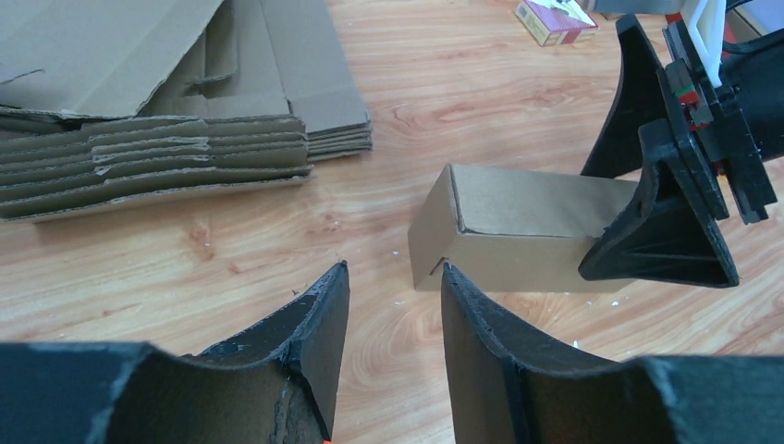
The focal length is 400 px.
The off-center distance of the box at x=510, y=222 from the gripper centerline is 6.6 cm right.
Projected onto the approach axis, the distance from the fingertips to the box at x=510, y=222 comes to 6.7 cm.
